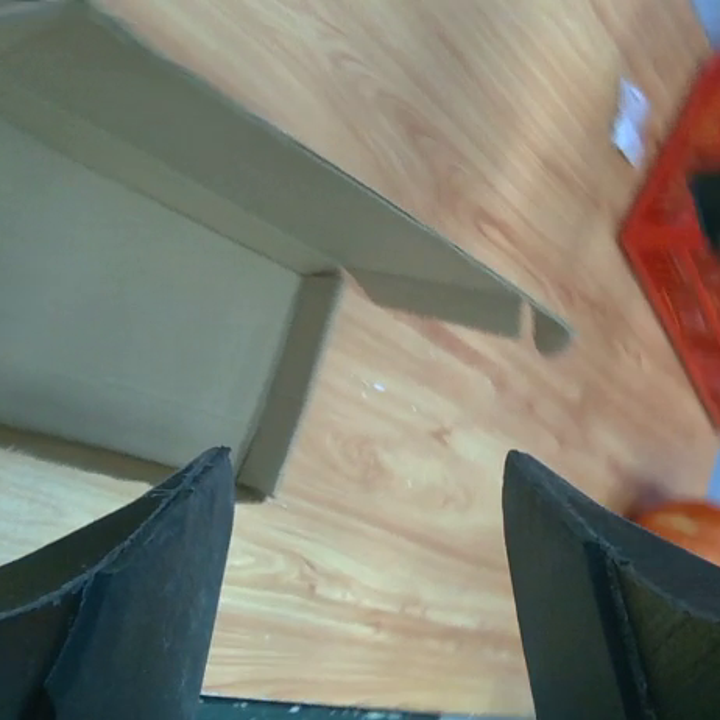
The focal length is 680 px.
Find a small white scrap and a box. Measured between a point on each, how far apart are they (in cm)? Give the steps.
Small white scrap: pixel (635, 108), depth ~ 61.4 cm
Box: pixel (130, 237), depth ~ 33.0 cm
Offset in the image plane ~ 40.2 cm
Depth offset = 61.4 - 33.0 = 28.4 cm
Straight-line distance = sqrt(offset in the image plane**2 + depth offset**2) = sqrt(40.2**2 + 28.4**2) = 49.2 cm
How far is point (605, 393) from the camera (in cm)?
64.7
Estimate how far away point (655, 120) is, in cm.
64.0
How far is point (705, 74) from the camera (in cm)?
67.1
